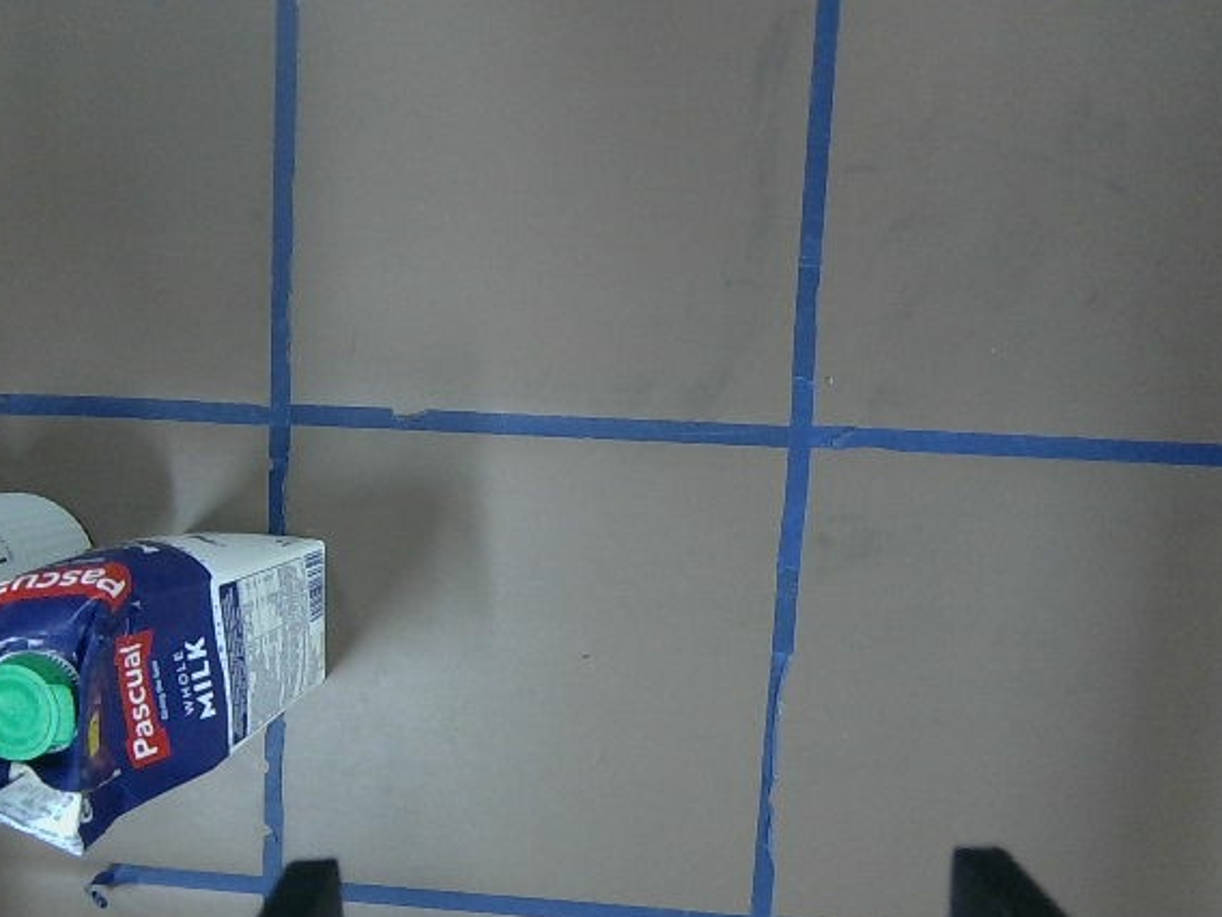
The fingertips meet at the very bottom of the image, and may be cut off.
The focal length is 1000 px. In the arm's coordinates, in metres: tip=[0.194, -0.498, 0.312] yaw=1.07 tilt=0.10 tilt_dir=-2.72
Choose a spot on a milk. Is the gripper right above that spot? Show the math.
Milk: at (132, 666)
Spot straight below the gripper: (646, 600)
Gap right in the image ~ -0.169 m
Gap up in the image ~ 0.003 m
Image right, in the arm's axes = (cos(yaw), sin(yaw)) = (cos(1.07), sin(1.07)) = (0.480, 0.877)
Image up, in the arm's axes = (-sin(yaw), cos(yaw)) = (-0.877, 0.480)
Move = gap right * image right + gap up * image up = -0.169 * (0.480, 0.877) + 0.003 * (-0.877, 0.480) = (-0.084, -0.147) m
Target = tip + move = (0.194, -0.498) + (-0.084, -0.147) = (0.110, -0.645) m
Distance to move = sqrt((-0.084)**2 + (-0.147)**2) = 0.169 m
Lined up (within 0.02 m)? 0.169 >= 0.02, so no
